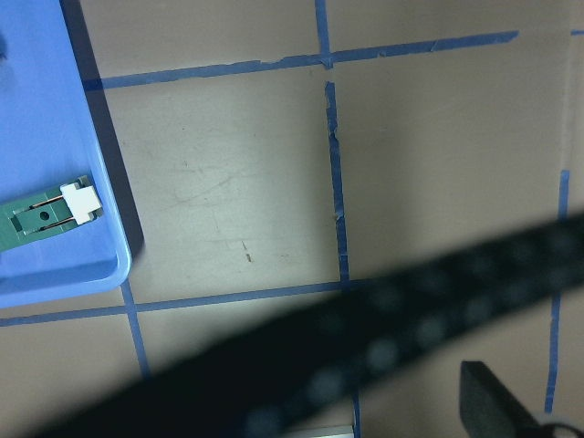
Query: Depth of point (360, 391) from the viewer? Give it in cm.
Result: 51
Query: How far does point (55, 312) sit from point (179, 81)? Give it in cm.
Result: 29
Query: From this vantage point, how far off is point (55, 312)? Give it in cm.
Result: 47
